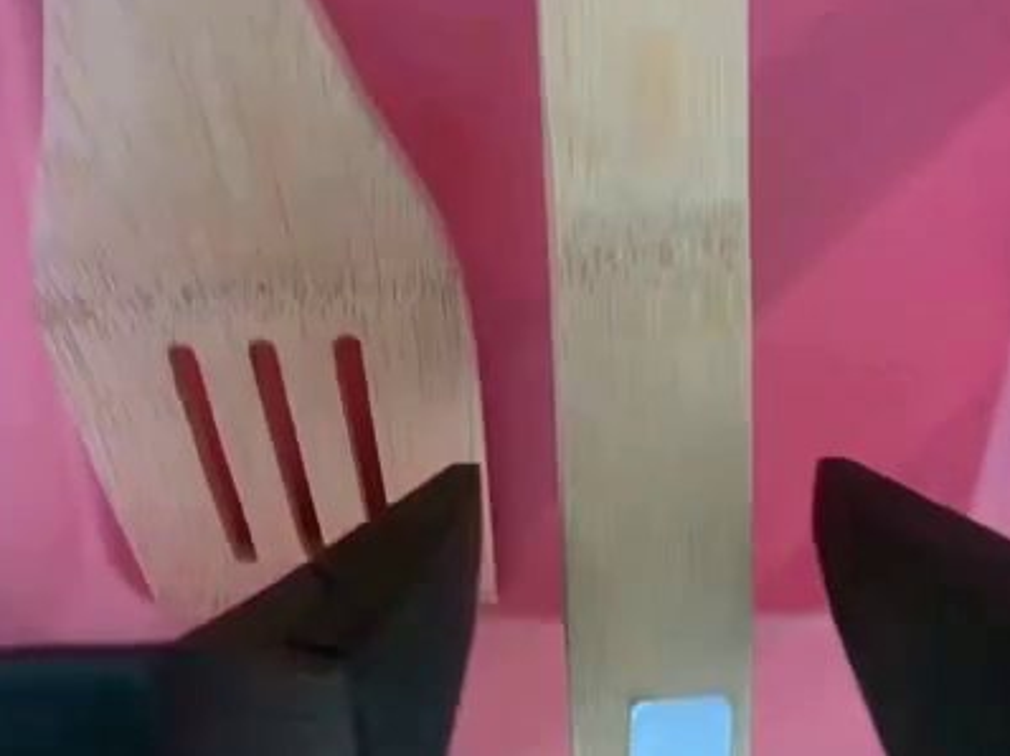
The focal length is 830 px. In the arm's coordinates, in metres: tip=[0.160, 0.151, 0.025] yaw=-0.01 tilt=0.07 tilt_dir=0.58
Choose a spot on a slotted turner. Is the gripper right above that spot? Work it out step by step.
Slotted turner: pixel (252, 376)
Going straight down, the gripper lands at: (662, 501)
Gap right in the image ≈ -0.061 m
Gap up in the image ≈ 0.009 m
Image right, in the arm's axes = (cos(yaw), sin(yaw)) = (cos(-0.01), sin(-0.01)) = (1.000, -0.010)
Image up, in the arm's axes = (-sin(yaw), cos(yaw)) = (0.010, 1.000)
Move = gap right · image right + gap up · image up = -0.061 · (1.000, -0.010) + 0.009 · (0.010, 1.000) = (-0.061, 0.010) m
Target = tip + move = (0.160, 0.151) + (-0.061, 0.010) = (0.099, 0.161) m
Length of the move = √((-0.061)² + 0.010²) = 0.062 m
Lined up (within 0.02 m)? 0.062 ≥ 0.02, so no
